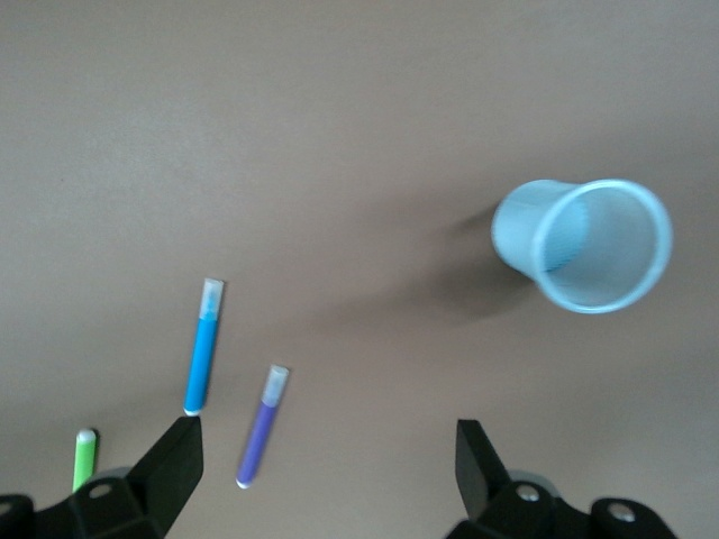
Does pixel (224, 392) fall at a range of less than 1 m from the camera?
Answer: Yes.
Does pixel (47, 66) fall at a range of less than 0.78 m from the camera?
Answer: Yes.
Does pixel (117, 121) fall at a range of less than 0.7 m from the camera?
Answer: Yes.
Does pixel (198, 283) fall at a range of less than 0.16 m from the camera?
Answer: No.
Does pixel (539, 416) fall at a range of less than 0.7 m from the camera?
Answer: Yes.
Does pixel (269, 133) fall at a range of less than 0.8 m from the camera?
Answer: Yes.
